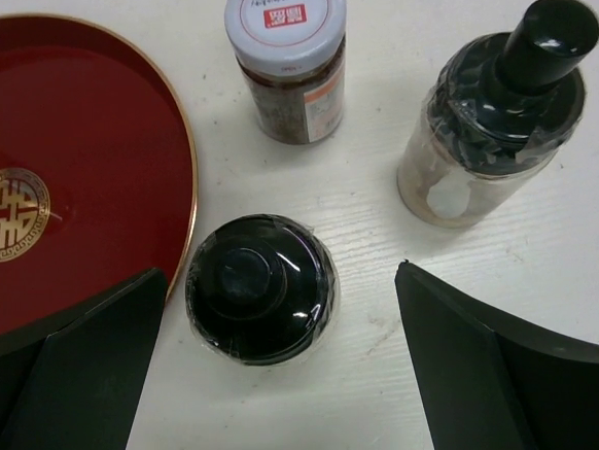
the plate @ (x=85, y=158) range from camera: 29.0 cm
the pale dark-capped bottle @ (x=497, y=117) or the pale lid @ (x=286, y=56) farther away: the pale lid
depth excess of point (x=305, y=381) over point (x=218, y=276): 12.6 cm
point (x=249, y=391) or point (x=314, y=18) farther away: point (x=249, y=391)
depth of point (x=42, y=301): 26.5 cm
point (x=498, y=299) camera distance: 24.8 cm
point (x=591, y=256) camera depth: 25.0 cm
